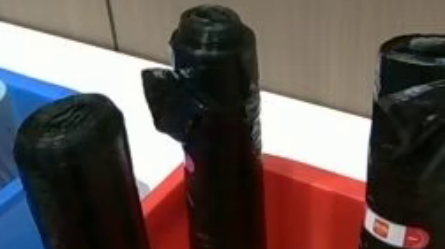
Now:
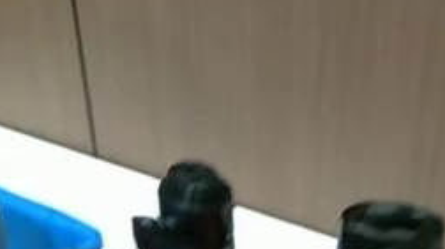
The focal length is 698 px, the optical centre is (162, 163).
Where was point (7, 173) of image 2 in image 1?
[21, 64]
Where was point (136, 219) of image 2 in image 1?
[148, 72]
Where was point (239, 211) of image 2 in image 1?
[268, 95]
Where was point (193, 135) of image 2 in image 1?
hidden
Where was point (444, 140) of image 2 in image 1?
out of view
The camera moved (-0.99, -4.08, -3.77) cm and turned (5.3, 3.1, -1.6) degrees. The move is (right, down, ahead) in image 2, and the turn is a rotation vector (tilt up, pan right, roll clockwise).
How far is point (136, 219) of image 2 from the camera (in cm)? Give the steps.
Match in image 1: (148, 72)
Lens distortion: small
With the camera's turn undone = (148, 72) rotated by (-5.3, -3.1, 1.6) degrees = (112, 136)
Parallax in y = 136 - 219 = -83 px
Pixels from centre = 136 - 163 = -27 px
Depth = (focal length × move down - pixels from centre × move ahead) / parallax = (698 × (-4.08) - (-27) × (-3.77)) / (-83) = (-2847.84 - 101.79) / (-83) = -2949.63 / (-83) = 35.5 cm
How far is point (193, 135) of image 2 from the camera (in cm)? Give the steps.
Match in image 1: hidden, so can't triangulate
Estimated depth ≈ 60.0 cm
